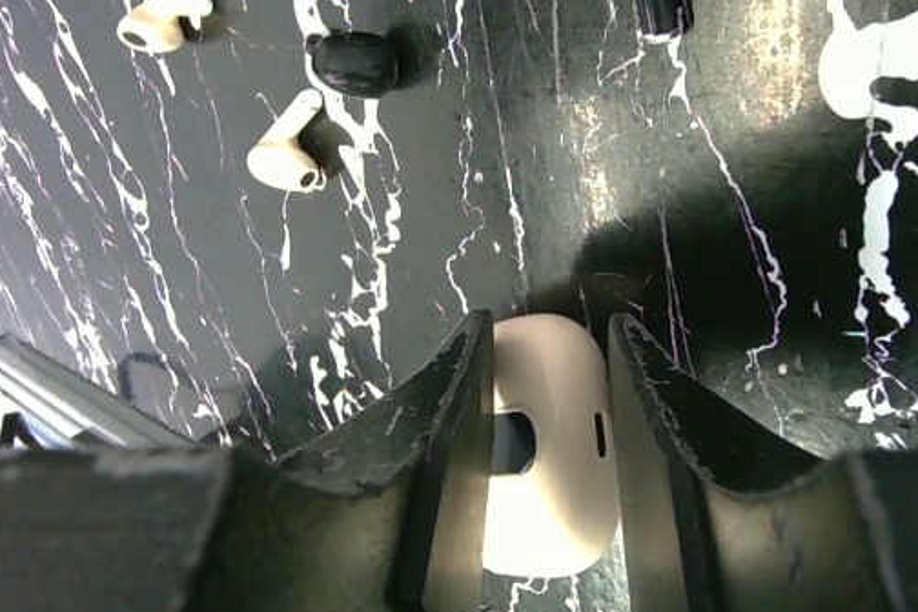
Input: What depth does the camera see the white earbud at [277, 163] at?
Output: Depth: 18.9 cm.
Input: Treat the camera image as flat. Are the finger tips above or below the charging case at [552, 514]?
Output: The finger tips appear above the charging case at [552, 514] in the camera image.
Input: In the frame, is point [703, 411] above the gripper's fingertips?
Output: No.
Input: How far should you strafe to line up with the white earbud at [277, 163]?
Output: Roughly 7.4 cm left for the white earbud at [277, 163].
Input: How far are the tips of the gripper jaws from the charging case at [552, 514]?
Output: Distance is 3.6 cm.
